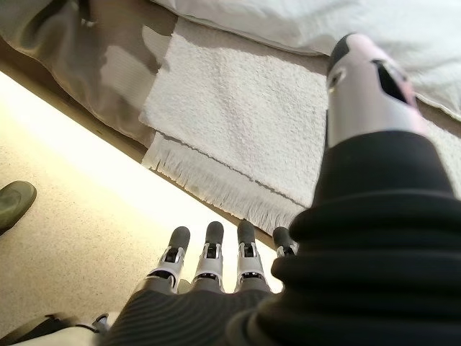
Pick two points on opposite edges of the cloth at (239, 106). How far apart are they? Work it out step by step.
Physical size ≈ 23.1 cm
Edge pixels: (214, 204), (256, 43)
Size in the image = √((256 - 214)² + (204 - 43)²) = 166 px
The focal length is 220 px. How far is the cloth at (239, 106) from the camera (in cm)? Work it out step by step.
Depth = focal length × physical size / size in the image = 220 × 23.1 / 166 = 30.6 cm
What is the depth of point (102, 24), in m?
0.318
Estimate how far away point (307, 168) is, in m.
0.308
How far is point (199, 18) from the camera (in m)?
0.276
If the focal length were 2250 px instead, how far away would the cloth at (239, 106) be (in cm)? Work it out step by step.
Depth = focal length × physical size / size in the image = 2250 × 23.1 / 166 = 313.1 cm
